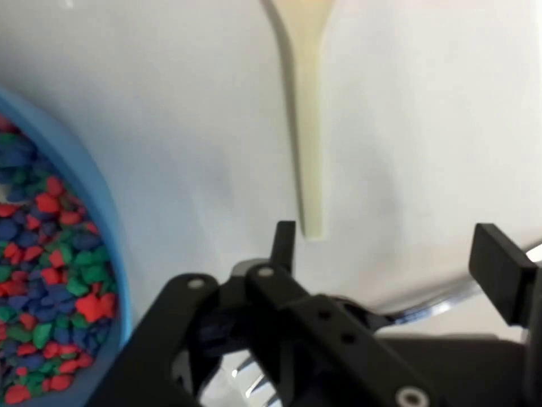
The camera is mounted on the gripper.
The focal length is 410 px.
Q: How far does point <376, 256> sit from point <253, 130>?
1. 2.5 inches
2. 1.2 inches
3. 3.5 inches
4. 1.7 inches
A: 3. 3.5 inches
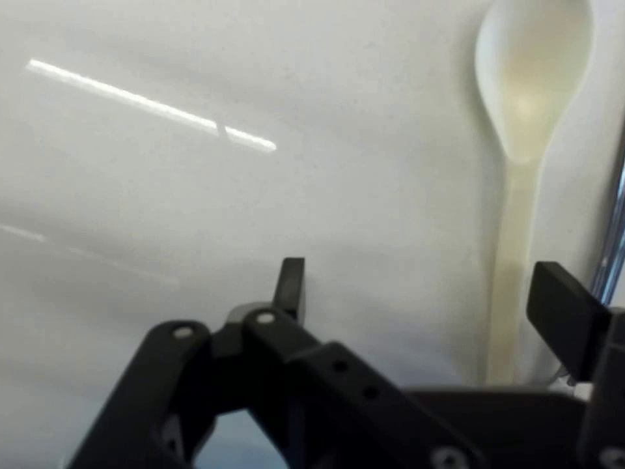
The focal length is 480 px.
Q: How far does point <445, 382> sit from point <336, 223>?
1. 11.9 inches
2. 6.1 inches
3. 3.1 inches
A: 3. 3.1 inches
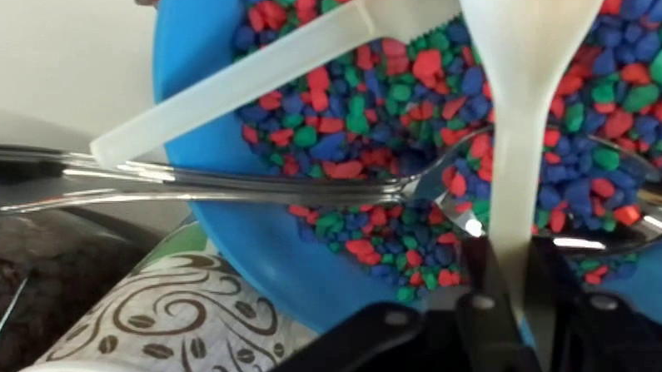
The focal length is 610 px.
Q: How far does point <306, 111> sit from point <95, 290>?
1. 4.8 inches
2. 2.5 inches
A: 1. 4.8 inches
